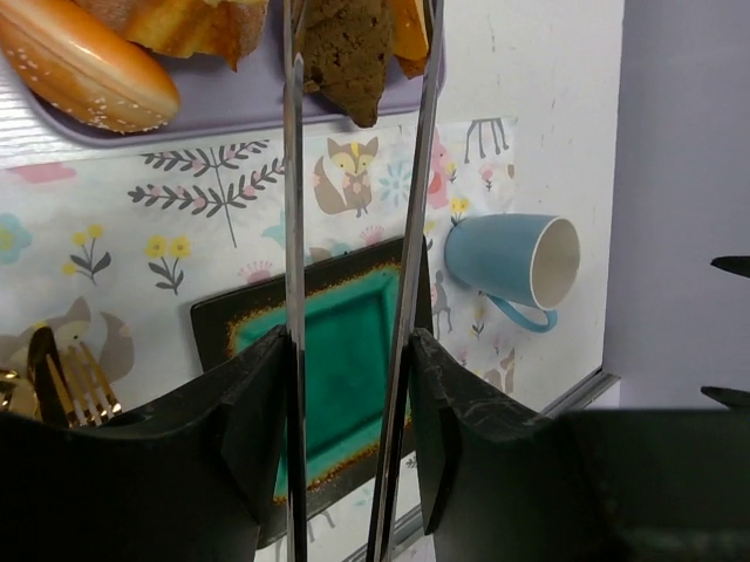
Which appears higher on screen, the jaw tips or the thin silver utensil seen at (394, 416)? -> the jaw tips
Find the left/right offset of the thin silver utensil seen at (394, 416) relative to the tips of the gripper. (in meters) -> 0.014 to the right
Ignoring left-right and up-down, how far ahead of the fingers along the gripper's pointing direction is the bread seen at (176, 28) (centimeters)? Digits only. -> 15.6
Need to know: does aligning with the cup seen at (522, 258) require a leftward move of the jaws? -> nope
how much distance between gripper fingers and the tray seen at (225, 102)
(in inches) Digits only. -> 8.4
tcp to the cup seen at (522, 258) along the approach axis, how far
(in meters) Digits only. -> 0.177
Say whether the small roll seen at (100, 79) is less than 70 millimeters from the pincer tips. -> nope
